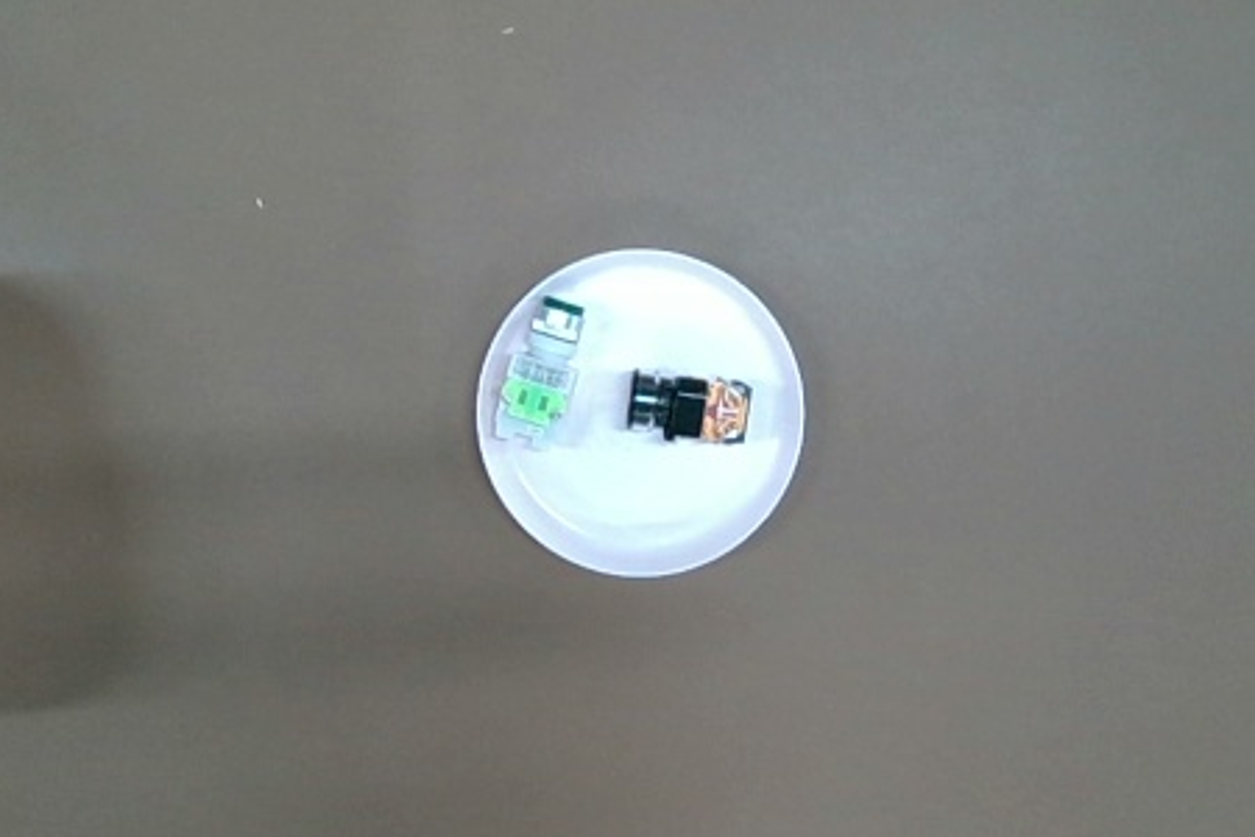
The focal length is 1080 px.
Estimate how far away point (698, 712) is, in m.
0.656
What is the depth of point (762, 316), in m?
0.602
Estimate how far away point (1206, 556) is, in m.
0.642
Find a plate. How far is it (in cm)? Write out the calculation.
Pixel: (631, 506)
Edge pixels: (641, 249), (641, 576)
Size in the image = 576 - 249 = 327 px
True size ≈ 18.5 cm
Distance = focal length × true size / size in the image = 1080 × 18.5 / 327 = 61.1 cm
